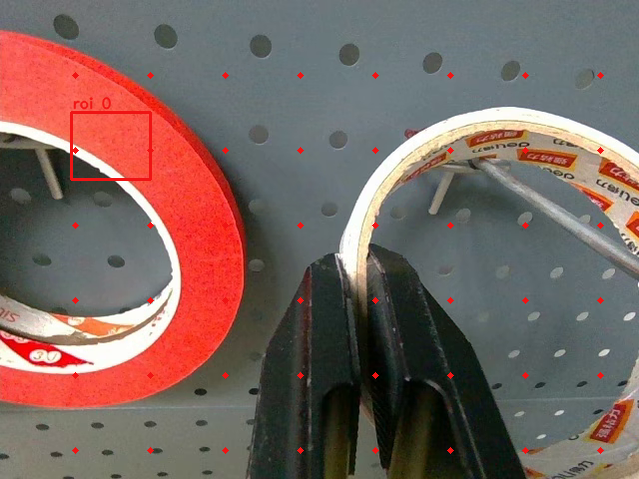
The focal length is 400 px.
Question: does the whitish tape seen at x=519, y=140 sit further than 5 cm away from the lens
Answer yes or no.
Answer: yes

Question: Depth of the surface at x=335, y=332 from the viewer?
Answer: around 6.6 cm

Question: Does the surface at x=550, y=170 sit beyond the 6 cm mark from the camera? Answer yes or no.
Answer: yes

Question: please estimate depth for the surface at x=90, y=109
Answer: around 9.8 cm

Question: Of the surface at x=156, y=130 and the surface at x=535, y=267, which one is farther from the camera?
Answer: the surface at x=535, y=267

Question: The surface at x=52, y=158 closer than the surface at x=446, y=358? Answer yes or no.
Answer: no

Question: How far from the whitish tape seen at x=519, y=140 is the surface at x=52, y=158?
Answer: around 13.3 cm

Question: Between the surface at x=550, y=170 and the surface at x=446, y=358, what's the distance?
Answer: around 7.9 cm

